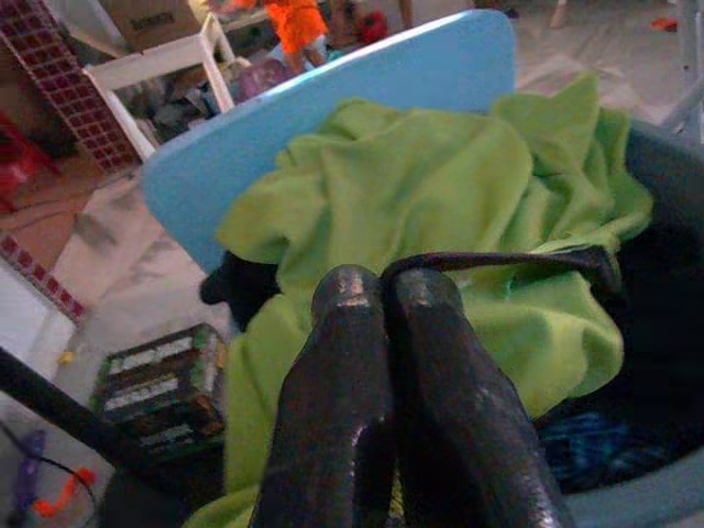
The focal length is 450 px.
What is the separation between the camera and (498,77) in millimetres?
434

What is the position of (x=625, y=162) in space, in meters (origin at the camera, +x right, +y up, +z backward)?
(0.191, 0.072, -0.313)

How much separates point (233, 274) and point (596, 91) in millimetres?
276

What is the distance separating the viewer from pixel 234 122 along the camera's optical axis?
0.37 m

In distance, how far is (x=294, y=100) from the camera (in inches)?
14.88

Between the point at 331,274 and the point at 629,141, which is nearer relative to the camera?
the point at 331,274

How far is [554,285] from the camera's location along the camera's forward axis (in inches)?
5.60

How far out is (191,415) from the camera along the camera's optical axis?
2.535 feet

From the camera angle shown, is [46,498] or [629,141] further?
[46,498]

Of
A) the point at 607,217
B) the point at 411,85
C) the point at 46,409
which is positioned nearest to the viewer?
the point at 607,217

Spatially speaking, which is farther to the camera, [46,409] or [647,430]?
[46,409]

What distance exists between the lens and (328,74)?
383 mm

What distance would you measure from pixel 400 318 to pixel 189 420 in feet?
2.64

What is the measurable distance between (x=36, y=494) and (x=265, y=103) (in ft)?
3.05

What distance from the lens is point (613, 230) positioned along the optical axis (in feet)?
0.77

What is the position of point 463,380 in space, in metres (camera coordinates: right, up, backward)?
(0.015, -0.016, -0.061)

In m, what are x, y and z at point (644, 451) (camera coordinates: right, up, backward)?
(0.129, -0.084, -0.199)

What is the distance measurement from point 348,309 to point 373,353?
0.01 metres

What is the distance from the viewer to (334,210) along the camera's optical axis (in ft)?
0.85

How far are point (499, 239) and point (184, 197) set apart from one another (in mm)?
261

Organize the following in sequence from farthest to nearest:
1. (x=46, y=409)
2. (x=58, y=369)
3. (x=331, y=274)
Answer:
(x=58, y=369) > (x=46, y=409) > (x=331, y=274)

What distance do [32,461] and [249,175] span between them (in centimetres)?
89.7

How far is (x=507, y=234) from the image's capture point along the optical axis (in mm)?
233
